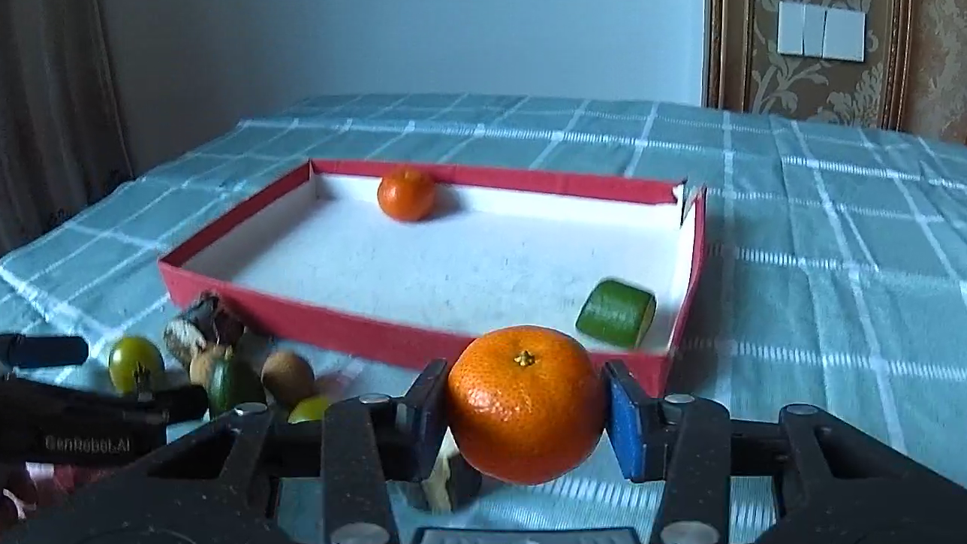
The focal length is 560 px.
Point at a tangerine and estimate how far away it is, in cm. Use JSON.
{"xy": [526, 403], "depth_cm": 11.2}
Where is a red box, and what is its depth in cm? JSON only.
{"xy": [352, 320], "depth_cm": 26.0}
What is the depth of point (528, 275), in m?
0.349
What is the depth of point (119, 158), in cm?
102.4
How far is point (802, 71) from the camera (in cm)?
85.5
